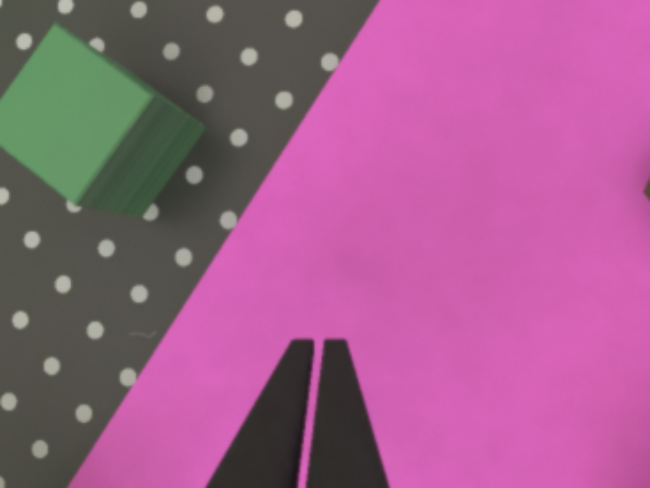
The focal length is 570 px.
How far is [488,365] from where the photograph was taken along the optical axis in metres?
0.139

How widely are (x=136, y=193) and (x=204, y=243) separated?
21mm

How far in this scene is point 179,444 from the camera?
15.3cm

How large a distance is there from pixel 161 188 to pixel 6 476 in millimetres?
90

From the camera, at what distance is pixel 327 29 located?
15.4cm

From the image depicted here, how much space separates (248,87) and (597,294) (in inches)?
4.16

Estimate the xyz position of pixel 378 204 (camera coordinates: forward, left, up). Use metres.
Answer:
(0.146, -0.014, 0.010)

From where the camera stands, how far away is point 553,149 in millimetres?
138

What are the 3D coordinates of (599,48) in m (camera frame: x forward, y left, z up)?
(0.137, -0.069, 0.049)

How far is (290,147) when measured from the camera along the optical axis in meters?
0.151

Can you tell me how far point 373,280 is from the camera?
145mm

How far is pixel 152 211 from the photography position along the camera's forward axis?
0.527ft

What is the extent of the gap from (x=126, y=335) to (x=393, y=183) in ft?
0.274

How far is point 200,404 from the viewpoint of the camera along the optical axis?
0.153 metres

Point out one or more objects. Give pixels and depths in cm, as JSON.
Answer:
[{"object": "block", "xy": [90, 128], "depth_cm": 13.1}]
